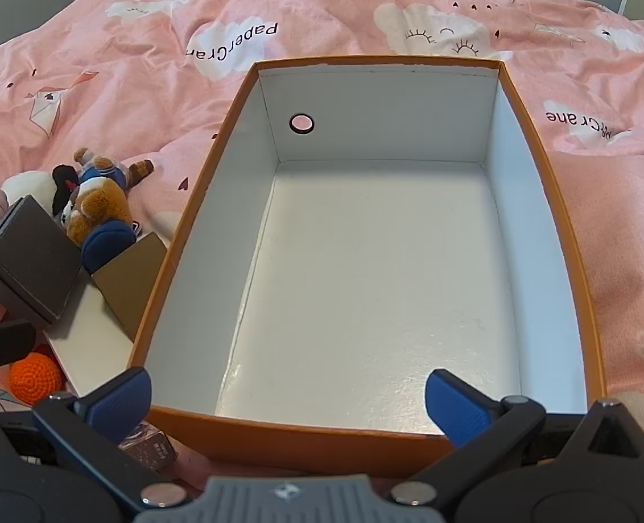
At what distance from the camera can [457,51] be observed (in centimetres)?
53.3

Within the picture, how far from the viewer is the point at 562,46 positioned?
0.566m

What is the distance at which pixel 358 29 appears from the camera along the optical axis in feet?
1.659

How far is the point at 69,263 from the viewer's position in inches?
11.29

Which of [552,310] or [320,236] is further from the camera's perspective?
[320,236]

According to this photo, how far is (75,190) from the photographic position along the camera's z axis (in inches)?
12.25

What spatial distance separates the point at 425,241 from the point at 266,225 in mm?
134

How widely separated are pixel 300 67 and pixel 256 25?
0.241m

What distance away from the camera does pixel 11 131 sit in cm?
41.4

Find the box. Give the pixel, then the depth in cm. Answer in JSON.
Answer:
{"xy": [371, 286], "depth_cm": 31.1}

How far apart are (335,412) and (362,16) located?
529 mm

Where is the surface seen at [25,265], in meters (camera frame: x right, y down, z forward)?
(-0.205, 0.002, 0.245)

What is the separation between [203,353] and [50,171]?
0.326 metres

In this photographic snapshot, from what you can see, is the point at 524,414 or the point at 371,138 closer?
the point at 524,414

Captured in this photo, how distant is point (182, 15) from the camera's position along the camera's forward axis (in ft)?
1.916

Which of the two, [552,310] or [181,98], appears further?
[181,98]

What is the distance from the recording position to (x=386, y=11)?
1.845ft

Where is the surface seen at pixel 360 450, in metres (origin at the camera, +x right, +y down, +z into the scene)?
(0.017, 0.079, 0.165)
